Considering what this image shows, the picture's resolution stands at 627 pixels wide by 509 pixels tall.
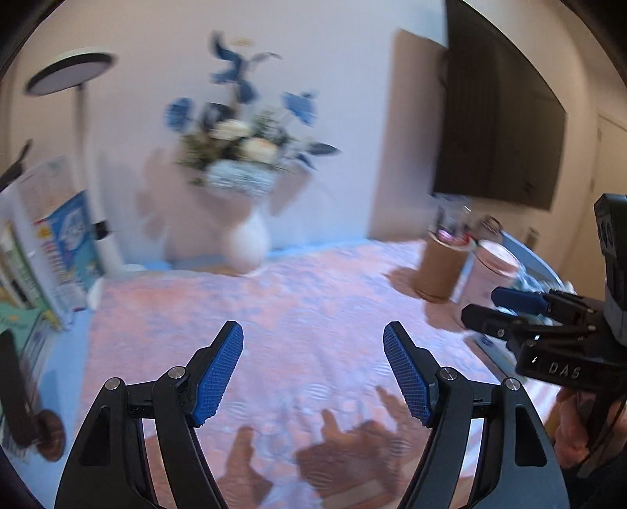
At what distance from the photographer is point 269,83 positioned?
347 mm

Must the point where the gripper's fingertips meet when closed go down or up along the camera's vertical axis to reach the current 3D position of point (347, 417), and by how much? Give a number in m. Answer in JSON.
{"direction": "down", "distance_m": 0.146}

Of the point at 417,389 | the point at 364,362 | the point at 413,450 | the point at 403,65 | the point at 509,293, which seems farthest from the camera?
the point at 403,65

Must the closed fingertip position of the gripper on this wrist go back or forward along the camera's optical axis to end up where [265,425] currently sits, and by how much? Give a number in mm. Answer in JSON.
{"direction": "forward", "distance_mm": 88}

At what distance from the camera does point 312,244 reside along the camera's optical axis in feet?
1.885

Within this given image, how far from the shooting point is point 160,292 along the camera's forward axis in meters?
0.369

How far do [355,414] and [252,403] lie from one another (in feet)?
0.398

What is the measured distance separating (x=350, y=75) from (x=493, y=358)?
0.571m

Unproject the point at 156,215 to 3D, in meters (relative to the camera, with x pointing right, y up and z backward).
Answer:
(-0.320, 0.095, -0.421)

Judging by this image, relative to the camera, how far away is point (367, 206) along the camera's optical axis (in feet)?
1.840

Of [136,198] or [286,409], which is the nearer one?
[286,409]

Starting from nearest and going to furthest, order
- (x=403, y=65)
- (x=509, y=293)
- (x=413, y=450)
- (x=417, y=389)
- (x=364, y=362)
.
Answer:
(x=417, y=389) < (x=509, y=293) < (x=413, y=450) < (x=364, y=362) < (x=403, y=65)

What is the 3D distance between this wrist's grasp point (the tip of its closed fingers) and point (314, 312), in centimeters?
25.0

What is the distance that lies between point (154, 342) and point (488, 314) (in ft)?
1.298

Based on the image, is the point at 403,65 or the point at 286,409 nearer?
the point at 286,409

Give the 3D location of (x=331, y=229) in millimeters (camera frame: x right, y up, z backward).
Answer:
(49, 75, -569)

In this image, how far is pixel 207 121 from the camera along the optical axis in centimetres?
33.9

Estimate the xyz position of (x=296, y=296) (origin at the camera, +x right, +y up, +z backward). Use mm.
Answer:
(-24, -61, -402)

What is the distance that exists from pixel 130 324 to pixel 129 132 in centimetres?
35.0

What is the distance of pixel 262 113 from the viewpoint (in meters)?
0.354

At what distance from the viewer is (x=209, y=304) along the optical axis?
0.369 metres

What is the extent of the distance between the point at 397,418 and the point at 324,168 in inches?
18.16

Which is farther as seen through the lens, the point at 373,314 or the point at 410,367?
the point at 373,314

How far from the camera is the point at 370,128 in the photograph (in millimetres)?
450

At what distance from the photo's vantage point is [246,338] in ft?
1.057

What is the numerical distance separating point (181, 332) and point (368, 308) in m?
0.300

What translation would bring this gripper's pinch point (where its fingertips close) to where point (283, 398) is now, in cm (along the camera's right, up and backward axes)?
(-3.2, -12.8, -12.0)
